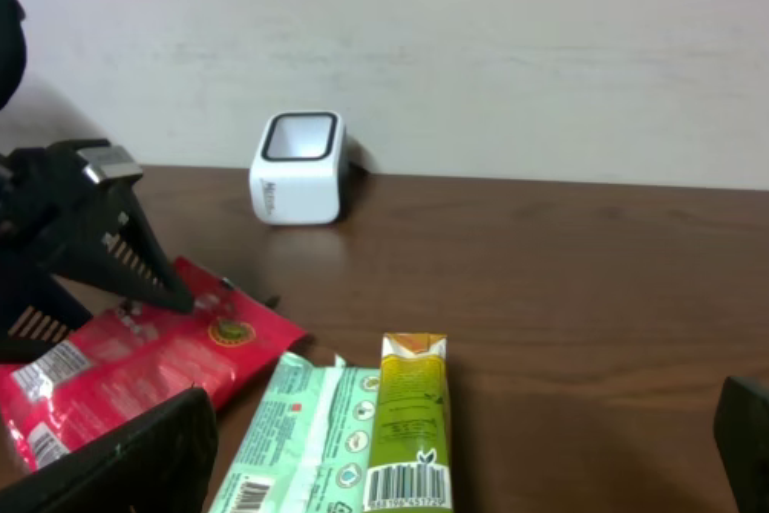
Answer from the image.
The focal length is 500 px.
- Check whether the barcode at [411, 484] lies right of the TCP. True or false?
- False.
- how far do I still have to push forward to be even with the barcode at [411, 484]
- 7.2 cm.
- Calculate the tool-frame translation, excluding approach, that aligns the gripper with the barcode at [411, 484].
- Left: 1.9 cm and down: 10.2 cm.
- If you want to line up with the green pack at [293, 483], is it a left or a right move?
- Left.
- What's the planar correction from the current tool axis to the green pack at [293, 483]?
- Left: 8.0 cm and down: 13.5 cm.
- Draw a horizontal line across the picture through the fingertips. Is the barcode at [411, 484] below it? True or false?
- True.
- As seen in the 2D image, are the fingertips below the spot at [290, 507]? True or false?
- False.
